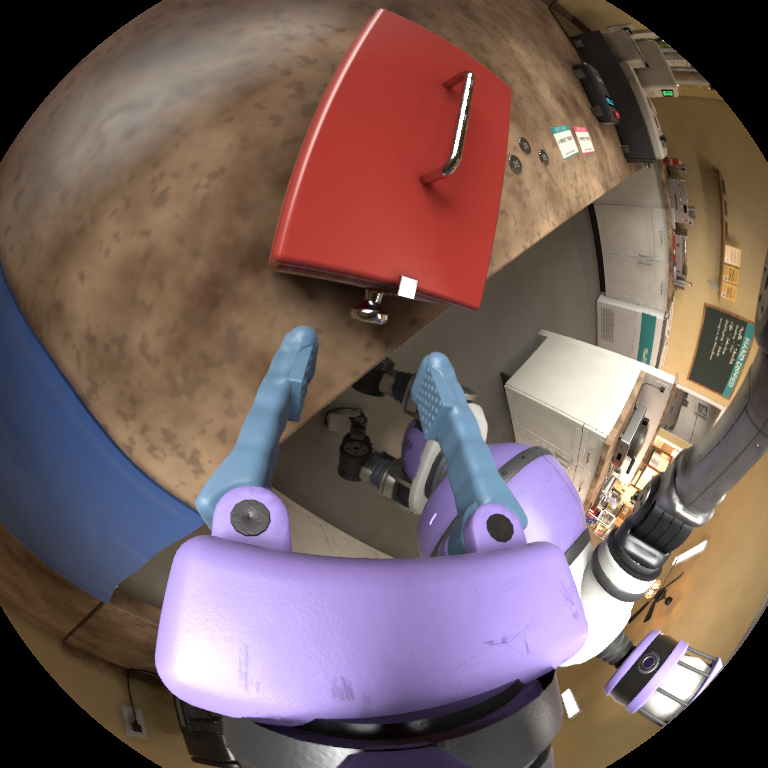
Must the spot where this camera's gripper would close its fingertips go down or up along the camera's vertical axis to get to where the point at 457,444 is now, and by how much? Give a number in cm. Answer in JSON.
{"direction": "down", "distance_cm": 3.3}

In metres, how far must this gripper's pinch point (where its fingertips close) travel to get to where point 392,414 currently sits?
1.32

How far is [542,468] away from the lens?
0.41 m

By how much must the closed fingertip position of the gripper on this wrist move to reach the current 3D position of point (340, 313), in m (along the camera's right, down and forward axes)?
(-0.023, -0.041, 0.050)

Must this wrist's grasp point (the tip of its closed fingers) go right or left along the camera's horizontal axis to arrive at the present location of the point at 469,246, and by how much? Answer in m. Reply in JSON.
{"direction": "right", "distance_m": 0.057}

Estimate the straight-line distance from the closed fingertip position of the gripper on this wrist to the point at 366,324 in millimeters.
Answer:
72

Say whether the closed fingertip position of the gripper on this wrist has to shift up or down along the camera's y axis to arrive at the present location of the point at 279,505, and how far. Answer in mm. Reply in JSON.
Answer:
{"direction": "down", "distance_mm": 37}

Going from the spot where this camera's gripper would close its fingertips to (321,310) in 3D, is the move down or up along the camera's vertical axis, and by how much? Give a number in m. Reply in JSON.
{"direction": "up", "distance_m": 0.042}

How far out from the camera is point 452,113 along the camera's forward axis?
9.4 cm

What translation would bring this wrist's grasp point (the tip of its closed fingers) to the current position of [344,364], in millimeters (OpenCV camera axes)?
(-22, -5, 66)

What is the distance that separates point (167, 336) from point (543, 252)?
86.13 inches

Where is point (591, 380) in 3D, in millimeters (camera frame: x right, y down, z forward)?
(1279, -22, 1302)

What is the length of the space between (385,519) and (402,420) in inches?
32.70

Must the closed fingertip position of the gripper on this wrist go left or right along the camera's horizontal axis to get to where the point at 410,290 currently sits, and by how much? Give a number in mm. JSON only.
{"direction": "right", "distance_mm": 21}

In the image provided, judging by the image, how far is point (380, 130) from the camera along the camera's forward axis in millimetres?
86

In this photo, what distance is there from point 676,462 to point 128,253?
558 mm

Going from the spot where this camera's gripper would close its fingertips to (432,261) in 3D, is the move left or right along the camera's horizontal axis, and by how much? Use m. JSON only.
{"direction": "right", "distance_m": 0.033}

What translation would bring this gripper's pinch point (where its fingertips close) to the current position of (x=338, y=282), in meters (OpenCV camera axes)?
(-0.024, -0.062, 0.041)

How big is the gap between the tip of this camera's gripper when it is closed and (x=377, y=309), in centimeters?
3.2

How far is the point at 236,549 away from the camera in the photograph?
0.112ft
